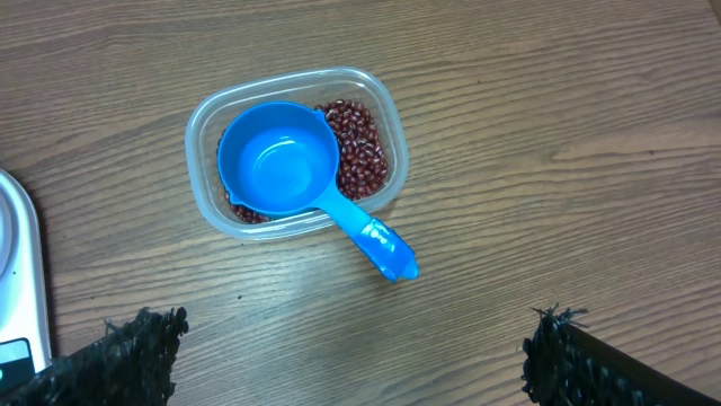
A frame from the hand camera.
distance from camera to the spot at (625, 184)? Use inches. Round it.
15in
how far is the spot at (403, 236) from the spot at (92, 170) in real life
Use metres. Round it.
0.29m
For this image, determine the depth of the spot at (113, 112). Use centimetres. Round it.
33cm
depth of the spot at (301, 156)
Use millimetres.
308mm
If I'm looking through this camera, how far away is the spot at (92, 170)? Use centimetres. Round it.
32cm
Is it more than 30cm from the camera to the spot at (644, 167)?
yes
